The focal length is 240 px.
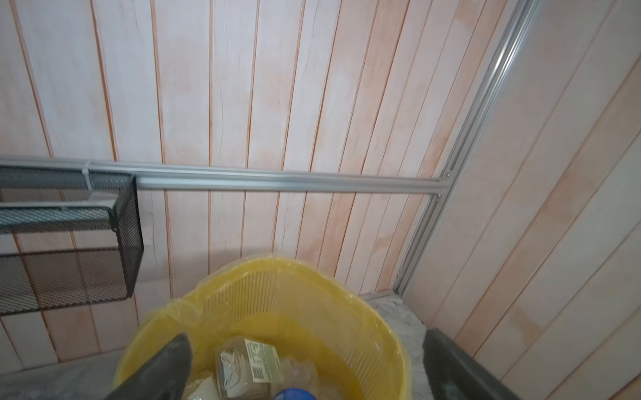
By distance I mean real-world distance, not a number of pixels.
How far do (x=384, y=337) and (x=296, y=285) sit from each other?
0.453 ft

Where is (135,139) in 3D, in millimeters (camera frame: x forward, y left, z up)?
(354, 287, 88)

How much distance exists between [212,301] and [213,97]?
0.293 meters

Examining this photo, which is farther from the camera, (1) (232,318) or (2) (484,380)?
(1) (232,318)

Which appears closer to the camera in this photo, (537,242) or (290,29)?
(290,29)

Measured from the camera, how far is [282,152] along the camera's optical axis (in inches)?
18.26

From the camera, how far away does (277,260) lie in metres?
0.348

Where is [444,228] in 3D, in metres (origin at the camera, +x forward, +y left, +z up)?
(0.709, -0.358, -0.079)

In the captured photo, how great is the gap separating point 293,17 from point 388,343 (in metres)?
0.459

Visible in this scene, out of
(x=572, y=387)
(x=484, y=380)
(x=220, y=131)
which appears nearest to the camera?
(x=484, y=380)

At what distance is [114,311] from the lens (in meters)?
0.438

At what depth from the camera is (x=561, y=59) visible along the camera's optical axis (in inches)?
19.80

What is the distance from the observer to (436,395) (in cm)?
8.6

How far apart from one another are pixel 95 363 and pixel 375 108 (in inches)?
29.07

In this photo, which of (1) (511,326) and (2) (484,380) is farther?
(1) (511,326)

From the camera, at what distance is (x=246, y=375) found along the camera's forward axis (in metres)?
0.294

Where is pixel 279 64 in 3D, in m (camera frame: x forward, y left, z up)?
(0.401, 0.070, 0.213)

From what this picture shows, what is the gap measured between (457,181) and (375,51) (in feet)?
1.337

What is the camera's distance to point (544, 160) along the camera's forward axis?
0.524 metres

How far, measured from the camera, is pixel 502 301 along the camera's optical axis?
59.0 centimetres

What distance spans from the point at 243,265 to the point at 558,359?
668mm

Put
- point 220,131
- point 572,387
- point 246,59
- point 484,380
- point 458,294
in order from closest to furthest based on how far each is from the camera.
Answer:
1. point 484,380
2. point 246,59
3. point 220,131
4. point 572,387
5. point 458,294

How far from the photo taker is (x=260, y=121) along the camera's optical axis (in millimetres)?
424
